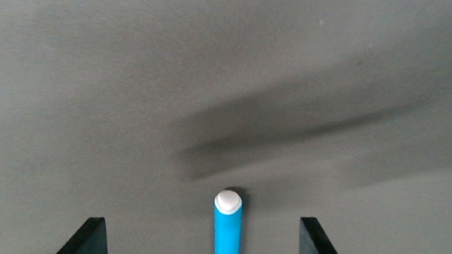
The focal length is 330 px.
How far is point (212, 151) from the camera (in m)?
0.17
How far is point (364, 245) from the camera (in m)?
0.20
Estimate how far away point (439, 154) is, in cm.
16.3
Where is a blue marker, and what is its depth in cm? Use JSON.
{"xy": [228, 203], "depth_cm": 17.6}
